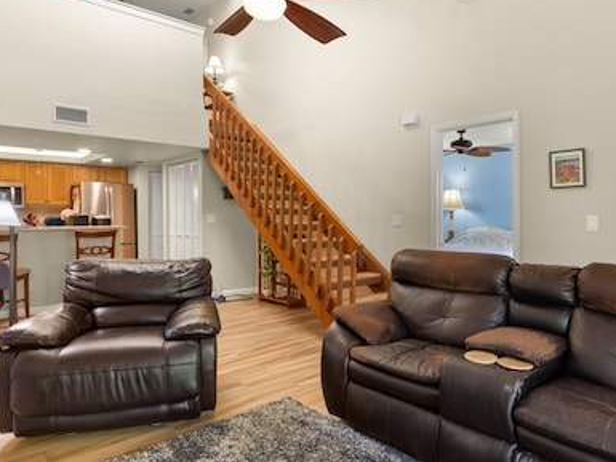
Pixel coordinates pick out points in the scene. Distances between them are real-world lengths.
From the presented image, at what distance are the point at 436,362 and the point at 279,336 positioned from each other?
2.42 m

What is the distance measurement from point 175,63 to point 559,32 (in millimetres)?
3954

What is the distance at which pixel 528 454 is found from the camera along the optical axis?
5.70 ft

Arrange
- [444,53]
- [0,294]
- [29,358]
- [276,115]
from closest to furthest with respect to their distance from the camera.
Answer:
1. [29,358]
2. [444,53]
3. [0,294]
4. [276,115]

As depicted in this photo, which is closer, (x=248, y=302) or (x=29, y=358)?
(x=29, y=358)

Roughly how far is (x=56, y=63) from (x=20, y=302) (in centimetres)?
257

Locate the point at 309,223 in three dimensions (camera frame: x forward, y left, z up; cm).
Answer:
(450, -4, 9)

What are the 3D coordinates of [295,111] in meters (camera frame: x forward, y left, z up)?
(5.65, 0.14, 1.57)

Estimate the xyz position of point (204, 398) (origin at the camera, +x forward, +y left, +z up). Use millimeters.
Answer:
(2644, 596, -981)

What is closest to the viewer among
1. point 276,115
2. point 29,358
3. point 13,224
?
point 29,358

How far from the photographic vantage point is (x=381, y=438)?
7.68 ft

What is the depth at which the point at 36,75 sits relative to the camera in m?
4.23

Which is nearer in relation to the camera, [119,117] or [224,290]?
[119,117]

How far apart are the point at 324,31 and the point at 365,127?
1.87 metres

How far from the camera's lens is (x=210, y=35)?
7.72 meters

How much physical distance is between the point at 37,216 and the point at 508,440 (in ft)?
26.6

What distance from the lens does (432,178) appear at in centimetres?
416

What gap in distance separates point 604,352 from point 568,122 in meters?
1.97

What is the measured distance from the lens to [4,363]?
2.46 meters

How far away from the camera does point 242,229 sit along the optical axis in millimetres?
6587

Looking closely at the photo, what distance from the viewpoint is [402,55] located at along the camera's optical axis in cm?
433

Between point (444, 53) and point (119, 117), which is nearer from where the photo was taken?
point (444, 53)

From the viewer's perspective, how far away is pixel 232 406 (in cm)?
286
